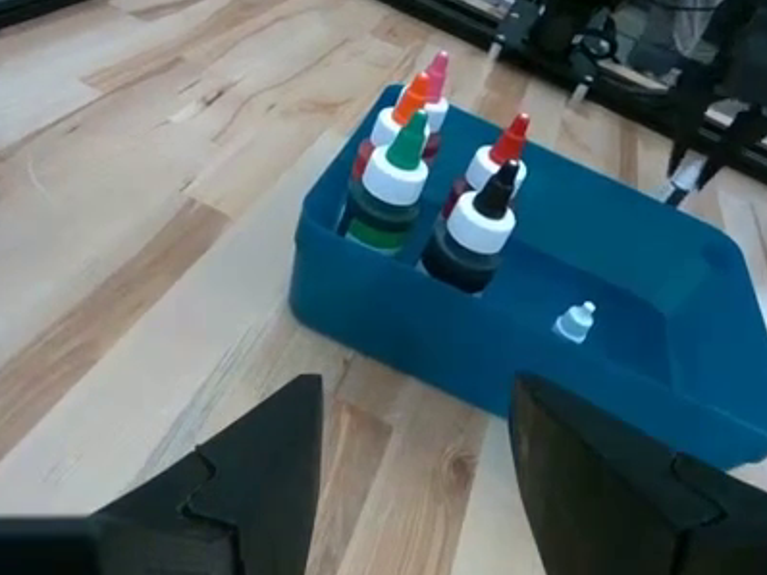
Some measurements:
How far must the fingertips go to be at the blue tray at (x=669, y=355), in cm? Answer in JSON. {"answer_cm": 35.8}
